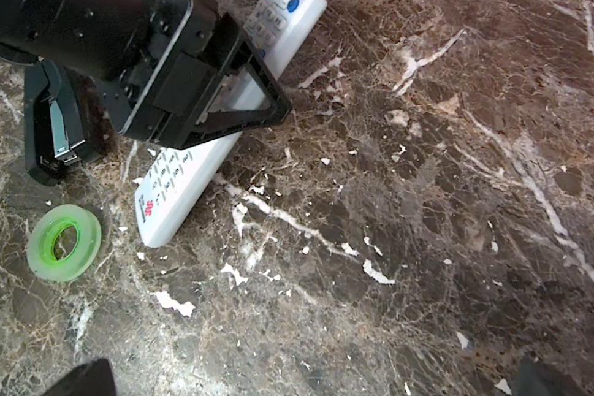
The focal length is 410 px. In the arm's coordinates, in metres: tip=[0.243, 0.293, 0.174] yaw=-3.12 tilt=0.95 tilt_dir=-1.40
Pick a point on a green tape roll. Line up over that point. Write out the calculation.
Green tape roll: at (66, 216)
Where the gripper would land: (361, 380)
Error right in the image ≈ -0.210 m
Error up in the image ≈ 0.102 m
Image right, in the arm's axes = (cos(yaw), sin(yaw)) = (cos(-3.12), sin(-3.12)) = (-1.000, -0.022)
Image up, in the arm's axes = (-sin(yaw), cos(yaw)) = (0.022, -1.000)
Move = error right × image right + error up × image up = -0.210 × (-1.000, -0.022) + 0.102 × (0.022, -1.000) = (0.212, -0.097) m
Goal = tip + move = (0.243, 0.293) + (0.212, -0.097) = (0.455, 0.196) m
Distance to move = √(0.212² + (-0.097)²) = 0.233 m
Already lined up (within 0.02 m)? 0.233 ≥ 0.02, so no
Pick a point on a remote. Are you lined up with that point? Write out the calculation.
Remote: at (287, 11)
Where the gripper would land: (361, 380)
Error right in the image ≈ -0.023 m
Error up in the image ≈ 0.176 m
Image right, in the arm's axes = (cos(yaw), sin(yaw)) = (cos(-3.12), sin(-3.12)) = (-1.000, -0.022)
Image up, in the arm's axes = (-sin(yaw), cos(yaw)) = (0.022, -1.000)
Move = error right × image right + error up × image up = -0.023 × (-1.000, -0.022) + 0.176 × (0.022, -1.000) = (0.027, -0.175) m
Goal = tip + move = (0.243, 0.293) + (0.027, -0.175) = (0.270, 0.118) m
Distance to move = √(0.027² + (-0.175)²) = 0.177 m
Lined up (within 0.02 m)? 0.177 ≥ 0.02, so no
